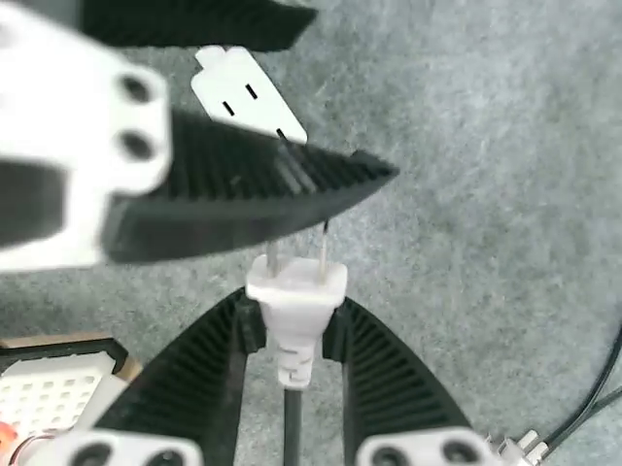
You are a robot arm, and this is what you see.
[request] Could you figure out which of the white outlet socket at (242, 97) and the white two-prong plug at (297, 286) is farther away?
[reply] white outlet socket
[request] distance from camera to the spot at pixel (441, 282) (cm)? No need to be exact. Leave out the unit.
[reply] 25
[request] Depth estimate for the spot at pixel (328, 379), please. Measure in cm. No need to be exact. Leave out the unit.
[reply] 27
